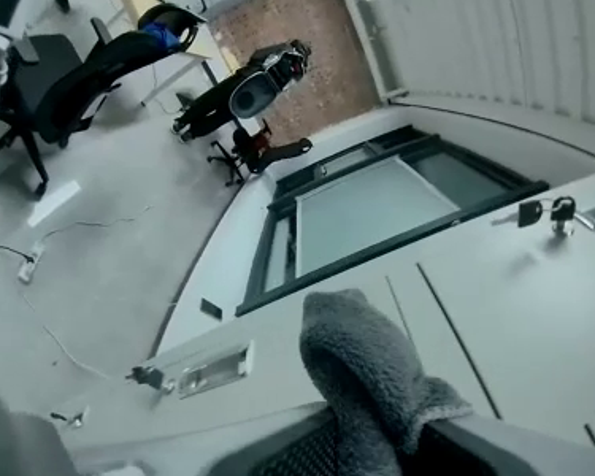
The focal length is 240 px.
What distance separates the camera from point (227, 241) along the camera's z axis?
6.779ft

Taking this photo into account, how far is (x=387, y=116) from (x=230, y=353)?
4037 millimetres

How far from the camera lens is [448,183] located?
186.7 centimetres

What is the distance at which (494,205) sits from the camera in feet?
3.819

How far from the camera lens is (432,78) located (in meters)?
2.667

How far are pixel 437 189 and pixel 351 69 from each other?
3350 millimetres

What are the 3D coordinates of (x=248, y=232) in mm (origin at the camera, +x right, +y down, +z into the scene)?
(-481, -58, 2459)

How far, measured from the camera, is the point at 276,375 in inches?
7.29

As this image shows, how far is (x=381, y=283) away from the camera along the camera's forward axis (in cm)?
20.4

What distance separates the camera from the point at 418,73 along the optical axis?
9.842ft

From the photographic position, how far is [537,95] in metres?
1.099

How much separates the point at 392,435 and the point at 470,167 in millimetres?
2561

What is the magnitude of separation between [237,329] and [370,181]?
2.471m

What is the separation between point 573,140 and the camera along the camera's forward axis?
76.4cm

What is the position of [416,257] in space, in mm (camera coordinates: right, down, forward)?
(110, 16, 205)

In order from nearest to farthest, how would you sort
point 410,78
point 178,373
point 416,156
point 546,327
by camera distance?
point 546,327 → point 178,373 → point 416,156 → point 410,78

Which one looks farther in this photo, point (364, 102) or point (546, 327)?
point (364, 102)

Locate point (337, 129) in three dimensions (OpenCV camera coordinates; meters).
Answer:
(0.566, -1.793, 3.856)

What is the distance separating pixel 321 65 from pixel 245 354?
4844 millimetres

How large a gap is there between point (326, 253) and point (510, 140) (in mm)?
1688

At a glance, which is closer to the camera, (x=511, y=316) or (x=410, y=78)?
(x=511, y=316)

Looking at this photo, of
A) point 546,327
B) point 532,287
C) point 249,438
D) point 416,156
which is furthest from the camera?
point 416,156
